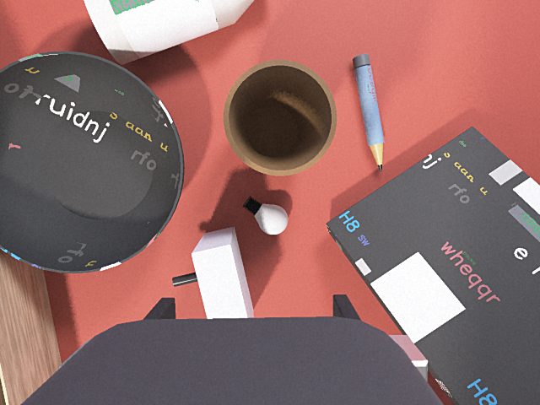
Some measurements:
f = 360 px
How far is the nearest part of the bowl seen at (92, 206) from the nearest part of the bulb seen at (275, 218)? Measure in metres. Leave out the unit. 0.051
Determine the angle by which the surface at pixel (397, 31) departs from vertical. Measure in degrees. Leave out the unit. 90
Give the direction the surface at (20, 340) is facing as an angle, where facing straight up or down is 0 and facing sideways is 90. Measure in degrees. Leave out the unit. 90
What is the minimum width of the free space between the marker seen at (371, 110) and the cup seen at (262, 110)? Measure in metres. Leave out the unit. 0.050
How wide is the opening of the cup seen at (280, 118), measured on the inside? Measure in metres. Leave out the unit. 0.064
